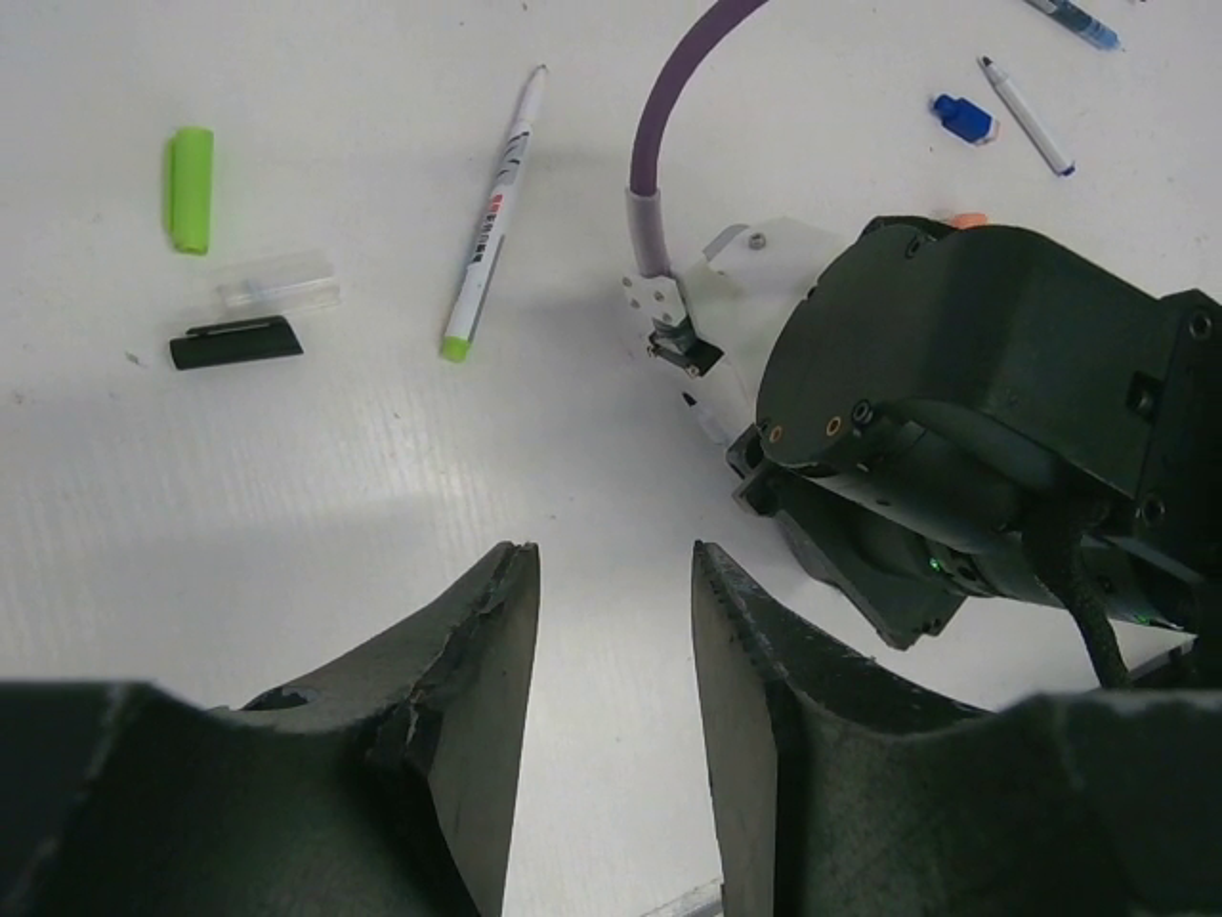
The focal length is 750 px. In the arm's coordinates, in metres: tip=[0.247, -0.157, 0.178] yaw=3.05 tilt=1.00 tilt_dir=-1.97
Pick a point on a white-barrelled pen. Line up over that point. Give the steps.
White-barrelled pen: at (1062, 163)
Spot straight below the gripper: (443, 531)
Error right in the picture ≈ 0.353 m
Error up in the picture ≈ 0.212 m
Picture right, in the arm's axes = (cos(yaw), sin(yaw)) = (cos(3.05), sin(3.05)) = (-0.996, 0.091)
Picture up, in the arm's axes = (-sin(yaw), cos(yaw)) = (-0.091, -0.996)
Move = error right × picture right + error up × picture up = 0.353 × (-0.996, 0.091) + 0.212 × (-0.091, -0.996) = (-0.371, -0.179) m
New position = tip + move = (0.247, -0.157) + (-0.371, -0.179) = (-0.124, -0.336) m
Length of the move = √((-0.371)² + (-0.179)²) = 0.412 m
Lined up already (within 0.02 m)? 0.412 ≥ 0.02, so no
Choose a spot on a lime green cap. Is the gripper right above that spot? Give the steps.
Lime green cap: at (188, 195)
Spot straight below the gripper: (443, 531)
Error right in the picture ≈ -0.092 m
Error up in the picture ≈ 0.115 m
Picture right, in the arm's axes = (cos(yaw), sin(yaw)) = (cos(3.05), sin(3.05)) = (-0.996, 0.091)
Picture up, in the arm's axes = (-sin(yaw), cos(yaw)) = (-0.091, -0.996)
Move = error right × picture right + error up × picture up = -0.092 × (-0.996, 0.091) + 0.115 × (-0.091, -0.996) = (0.081, -0.123) m
New position = tip + move = (0.247, -0.157) + (0.081, -0.123) = (0.328, -0.280) m
Length of the move = √(0.081² + (-0.123)²) = 0.147 m
Lined up (within 0.02 m)? 0.147 ≥ 0.02, so no
